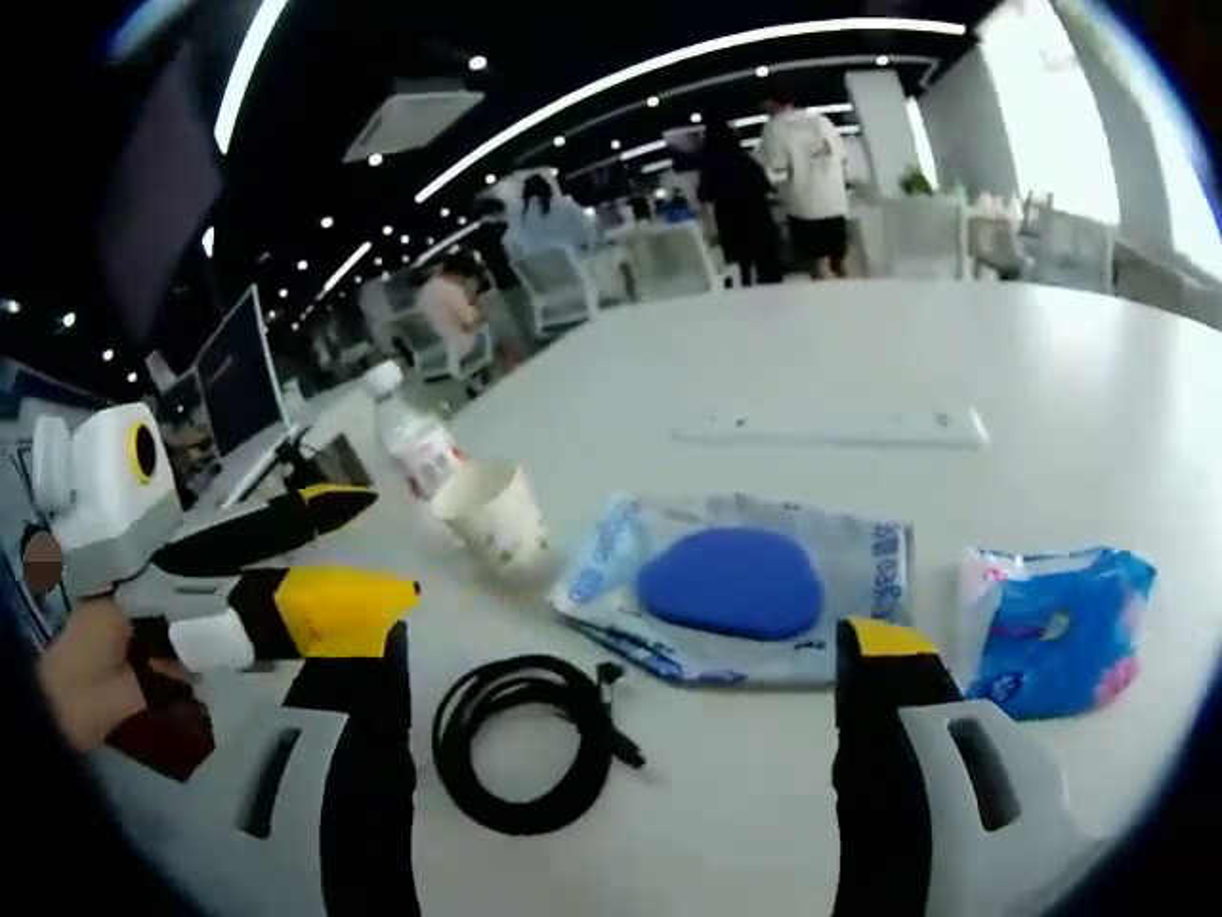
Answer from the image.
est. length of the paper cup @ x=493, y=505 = 10 cm
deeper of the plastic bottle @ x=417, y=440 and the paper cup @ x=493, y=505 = the plastic bottle
